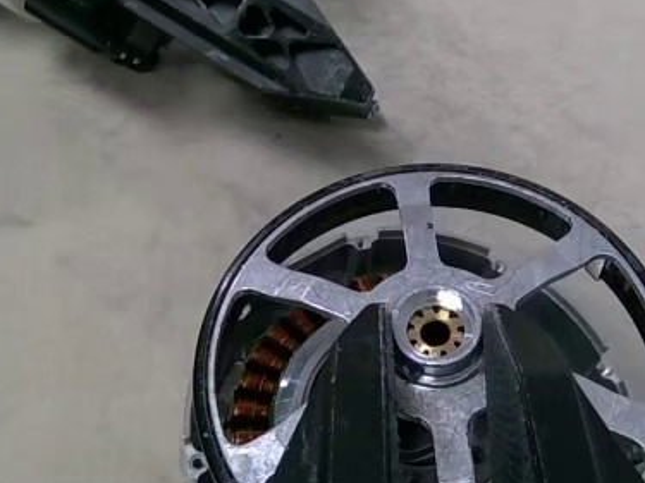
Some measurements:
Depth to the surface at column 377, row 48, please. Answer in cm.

Roughly 24.8cm from the viewpoint.

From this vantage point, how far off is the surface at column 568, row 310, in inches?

About 4.6in from the camera.

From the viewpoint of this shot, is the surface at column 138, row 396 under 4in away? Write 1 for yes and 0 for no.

0

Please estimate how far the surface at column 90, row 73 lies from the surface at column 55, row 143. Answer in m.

Roughly 0.034m in a straight line.

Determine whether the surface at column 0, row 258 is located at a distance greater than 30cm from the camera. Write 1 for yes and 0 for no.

0

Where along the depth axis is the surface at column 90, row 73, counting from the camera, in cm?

It's 22.4cm away.

